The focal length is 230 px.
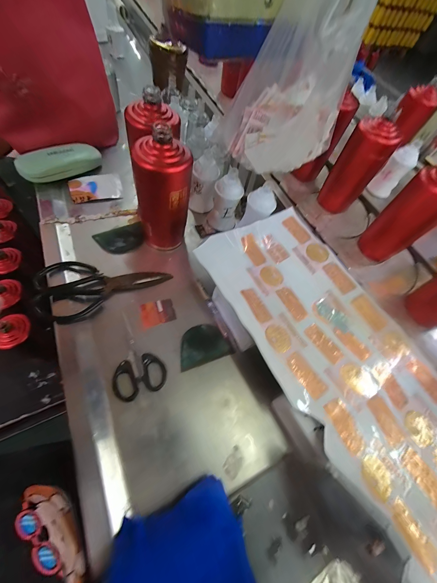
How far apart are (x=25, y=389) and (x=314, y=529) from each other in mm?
706

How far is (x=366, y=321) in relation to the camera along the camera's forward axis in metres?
0.37

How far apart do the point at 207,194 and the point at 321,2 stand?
0.949 feet

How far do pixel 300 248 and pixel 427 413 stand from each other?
0.30 metres

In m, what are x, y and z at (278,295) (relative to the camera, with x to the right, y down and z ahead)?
(0.099, 0.007, 0.381)

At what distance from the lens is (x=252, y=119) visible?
31.7 cm

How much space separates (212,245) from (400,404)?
354 mm

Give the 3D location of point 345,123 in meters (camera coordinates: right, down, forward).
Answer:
(0.265, -0.350, 0.484)

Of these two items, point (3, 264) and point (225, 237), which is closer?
point (225, 237)

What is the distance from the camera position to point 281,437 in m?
0.32

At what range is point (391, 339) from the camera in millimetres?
355

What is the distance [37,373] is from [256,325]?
2.105ft

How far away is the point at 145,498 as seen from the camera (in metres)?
0.26

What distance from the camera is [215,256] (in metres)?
0.38

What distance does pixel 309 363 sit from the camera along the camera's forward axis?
0.32m

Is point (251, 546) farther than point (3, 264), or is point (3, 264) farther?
point (3, 264)

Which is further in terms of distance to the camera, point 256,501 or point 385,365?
point 385,365

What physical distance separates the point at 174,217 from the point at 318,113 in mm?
250

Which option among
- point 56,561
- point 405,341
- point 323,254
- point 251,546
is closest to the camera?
point 56,561

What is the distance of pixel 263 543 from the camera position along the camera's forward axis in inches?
10.01

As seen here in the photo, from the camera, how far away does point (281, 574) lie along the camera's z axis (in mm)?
243

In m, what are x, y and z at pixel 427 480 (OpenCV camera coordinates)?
(0.249, 0.226, 0.277)

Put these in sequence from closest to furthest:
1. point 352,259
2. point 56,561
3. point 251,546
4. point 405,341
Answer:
point 56,561
point 251,546
point 405,341
point 352,259
